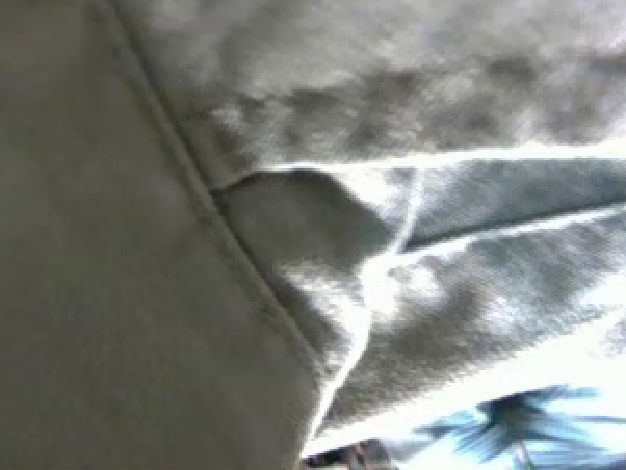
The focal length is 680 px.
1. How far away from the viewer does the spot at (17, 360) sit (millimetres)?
It's roughly 92 mm from the lens.
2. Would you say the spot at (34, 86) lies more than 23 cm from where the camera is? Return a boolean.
false
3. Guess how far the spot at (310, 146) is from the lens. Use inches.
Maybe 4.7 in.
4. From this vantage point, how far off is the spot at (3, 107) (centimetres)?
Around 9.7 cm.
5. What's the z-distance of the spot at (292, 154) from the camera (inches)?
Looks like 4.7 in.
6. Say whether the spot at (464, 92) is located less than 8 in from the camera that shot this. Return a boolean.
true
